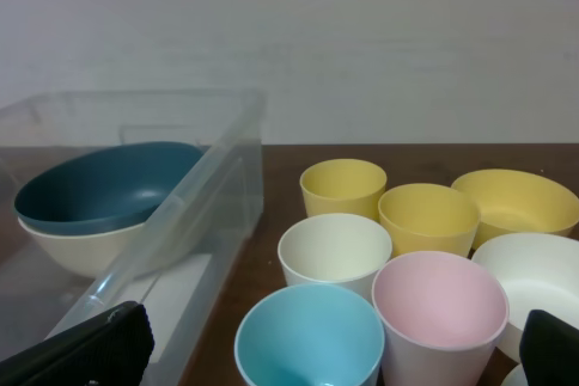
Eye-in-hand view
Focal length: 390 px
For an observer opposite the camera and looking at it, does the pink cup at <442, 306> appear to the right of the light blue cup at <311, 330>? No
Turn this picture through a full turn: is the white bowl at <561, 277> then on the left or right of it? Right
Is the light blue cup at <311, 330> the wrong answer to 'which is more to the right in this image, the light blue cup at <311, 330> or the pink cup at <442, 306>?' Yes
